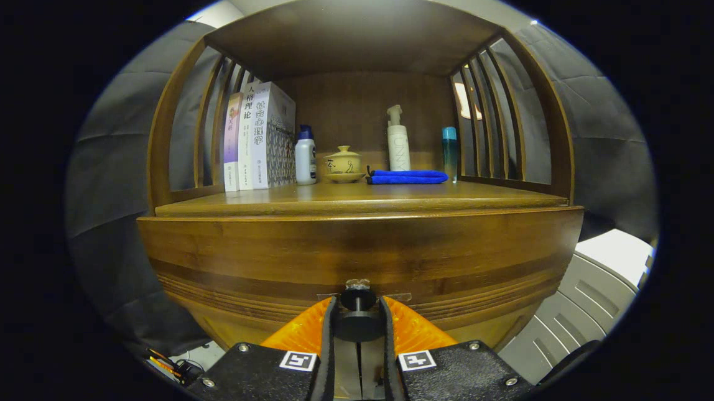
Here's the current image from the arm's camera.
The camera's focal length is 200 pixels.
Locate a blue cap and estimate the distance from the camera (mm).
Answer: (306, 132), 384 millimeters
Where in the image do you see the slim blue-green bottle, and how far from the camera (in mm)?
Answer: (449, 151), 408 millimeters
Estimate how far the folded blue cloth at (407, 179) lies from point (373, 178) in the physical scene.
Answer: Close to 57 millimeters.
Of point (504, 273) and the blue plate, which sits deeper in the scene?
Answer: There isn't a blue plate in this view.
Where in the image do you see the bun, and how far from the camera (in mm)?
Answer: The camera can't see the bun from here.
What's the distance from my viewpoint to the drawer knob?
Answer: Estimated at 112 millimeters.
